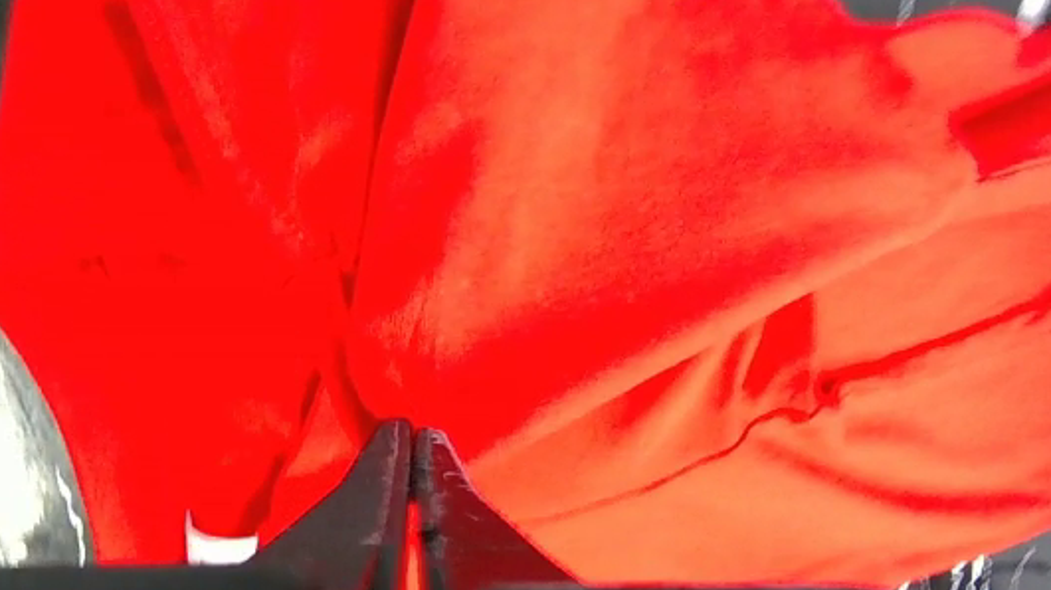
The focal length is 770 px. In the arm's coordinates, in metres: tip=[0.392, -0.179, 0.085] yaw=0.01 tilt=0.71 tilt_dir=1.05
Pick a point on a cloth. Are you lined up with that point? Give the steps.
Cloth: pixel (620, 161)
Going straight down, the gripper lands at: (323, 360)
Offset right in the image ≈ 0.072 m
Offset up in the image ≈ 0.052 m
Image right, in the arm's axes = (cos(yaw), sin(yaw)) = (cos(0.01), sin(0.01)) = (1.000, 0.010)
Image up, in the arm's axes = (-sin(yaw), cos(yaw)) = (-0.010, 1.000)
Move = offset right × image right + offset up × image up = 0.072 × (1.000, 0.010) + 0.052 × (-0.010, 1.000) = (0.071, 0.053) m
Target = tip + move = (0.392, -0.179) + (0.071, 0.053) = (0.463, -0.126) m
Length of the move = √(0.071² + 0.053²) = 0.089 m
Lined up (within 0.02 m)? 0.089 ≥ 0.02, so no
